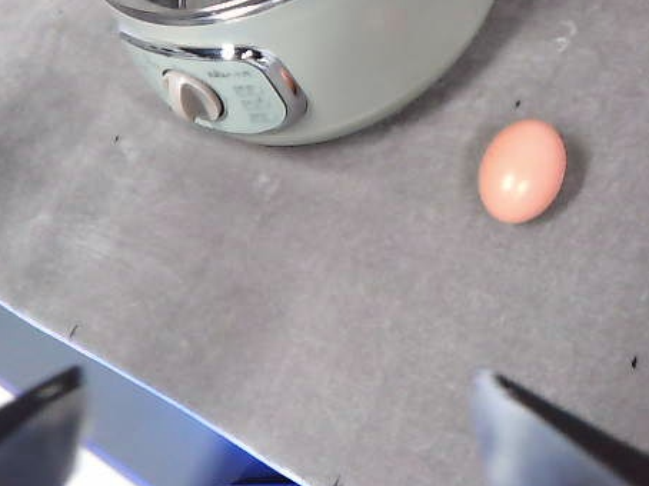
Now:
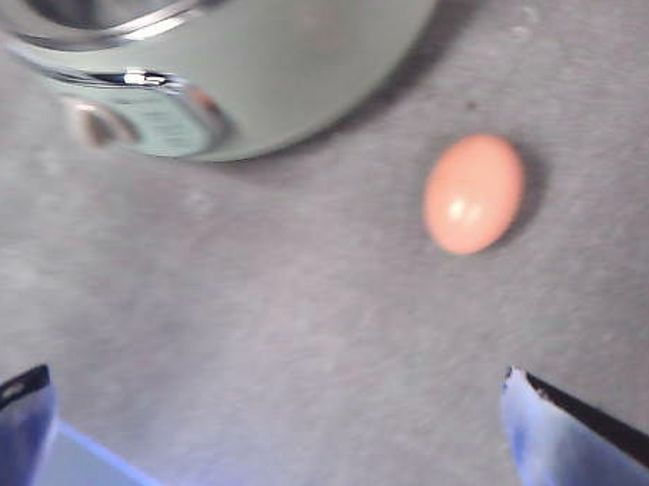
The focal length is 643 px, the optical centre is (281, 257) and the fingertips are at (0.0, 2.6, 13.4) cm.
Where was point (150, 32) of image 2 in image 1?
[243, 12]
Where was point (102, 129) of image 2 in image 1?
[193, 102]
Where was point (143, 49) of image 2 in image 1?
[238, 26]
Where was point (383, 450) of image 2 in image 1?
[438, 396]
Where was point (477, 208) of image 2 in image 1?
[525, 184]
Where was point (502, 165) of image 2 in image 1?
[548, 145]
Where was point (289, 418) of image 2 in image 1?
[347, 369]
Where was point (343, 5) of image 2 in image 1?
[413, 0]
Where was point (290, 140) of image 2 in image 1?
[356, 126]
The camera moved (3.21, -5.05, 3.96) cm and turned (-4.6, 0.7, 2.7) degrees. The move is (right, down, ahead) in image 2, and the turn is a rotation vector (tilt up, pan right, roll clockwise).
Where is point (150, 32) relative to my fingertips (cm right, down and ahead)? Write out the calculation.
Same point in image 1: (243, 12)
Lens distortion: small
Without the rotation = (243, 12) rotated by (4.6, -0.7, -2.7) degrees = (220, -47)
Disparity in y = -47 - 32 = -79 px
Pixels from centre = -47 - 257 = -304 px
Depth = (focal length · move down - pixels from centre · move ahead) / disparity = (643 · (-5.05) - (-304) · 3.96) / (-79) = (-3247.15 - (-1203.84)) / (-79) = -2043.31 / (-79) = 25.9 cm
Right of the camera = (x - centre x) · depth / focal length = (150 - 281) · 25.9 / 643 = -5.3 cm
Down from the camera = (y - centre y) · depth / focal length = (32 - 257) · 25.9 / 643 = -9.1 cm
Offset = (right, down, depth) - fingertips = (-5.3, -9.1, 25.9) - (0.0, 2.6, 13.4) = (-5.3, -11.7, 12.5) cm
If I closed now, would that point be between the fingertips? no
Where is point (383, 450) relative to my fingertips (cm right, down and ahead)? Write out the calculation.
Same point in image 1: (438, 396)
Lens distortion: small
Without the rotation = (438, 396) rotated by (4.6, -0.7, -2.7) degrees = (433, 335)
Disparity in y = 335 - 450 = -115 px
Pixels from centre = 335 - 257 = 78 px
Depth = (focal length · move down - pixels from centre · move ahead) / disparity = (643 · (-5.05) - 78 · 3.96) / (-115) = (-3247.15 - 308.88) / (-115) = -3556.03 / (-115) = 30.9 cm
Right of the camera = (x - centre x) · depth / focal length = (383 - 281) · 30.9 / 643 = 4.9 cm
Down from the camera = (y - centre y) · depth / focal length = (450 - 257) · 30.9 / 643 = 9.3 cm
Offset = (right, down, depth) - fingertips = (4.9, 9.3, 30.9) - (0.0, 2.6, 13.4) = (4.9, 6.7, 17.5) cm
If I closed now, would that point be between the fingertips? no
